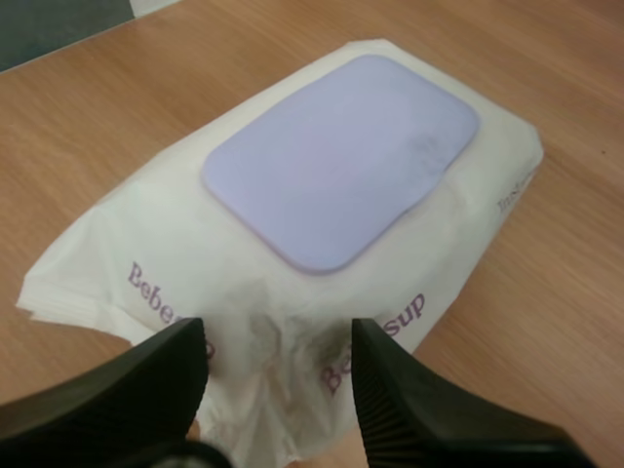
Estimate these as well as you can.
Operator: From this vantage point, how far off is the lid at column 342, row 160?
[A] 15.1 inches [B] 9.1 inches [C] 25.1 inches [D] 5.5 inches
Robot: D
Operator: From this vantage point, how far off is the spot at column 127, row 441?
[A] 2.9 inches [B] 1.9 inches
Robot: A
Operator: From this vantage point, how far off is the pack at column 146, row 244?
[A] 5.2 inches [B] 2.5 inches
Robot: A
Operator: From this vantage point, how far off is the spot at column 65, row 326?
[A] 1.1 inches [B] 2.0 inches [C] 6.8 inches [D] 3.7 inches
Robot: C
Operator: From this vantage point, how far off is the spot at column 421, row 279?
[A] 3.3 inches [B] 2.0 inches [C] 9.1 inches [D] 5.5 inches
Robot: D
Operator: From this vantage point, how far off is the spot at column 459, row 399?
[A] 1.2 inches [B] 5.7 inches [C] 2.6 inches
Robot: C
